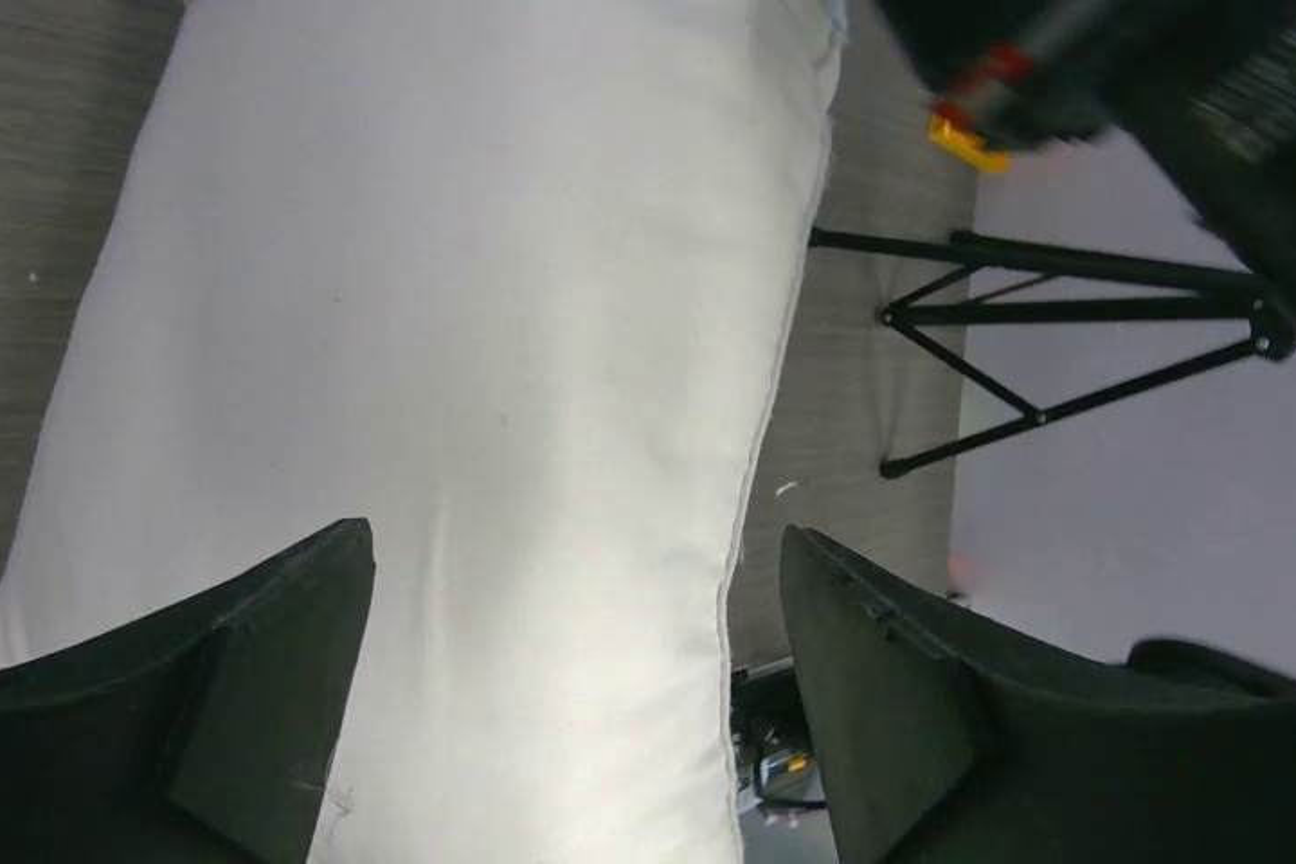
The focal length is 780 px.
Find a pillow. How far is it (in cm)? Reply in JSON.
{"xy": [452, 326], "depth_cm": 19.9}
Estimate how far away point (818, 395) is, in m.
0.68
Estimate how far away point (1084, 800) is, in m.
0.06
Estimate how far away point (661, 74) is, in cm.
20.3
